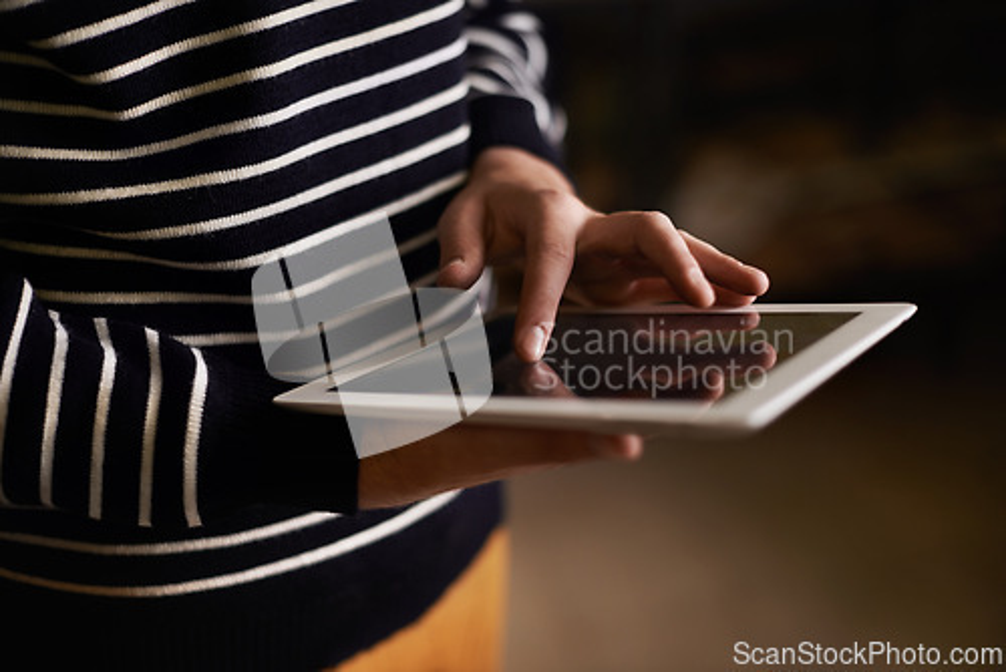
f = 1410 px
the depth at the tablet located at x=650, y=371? ~24.9 inches.
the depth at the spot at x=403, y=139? ~31.4 inches.
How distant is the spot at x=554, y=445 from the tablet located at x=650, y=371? ~2.8 inches.
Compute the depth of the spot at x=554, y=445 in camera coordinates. ~23.2 inches.
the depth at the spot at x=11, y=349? ~26.5 inches.
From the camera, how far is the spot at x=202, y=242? ~28.6 inches.
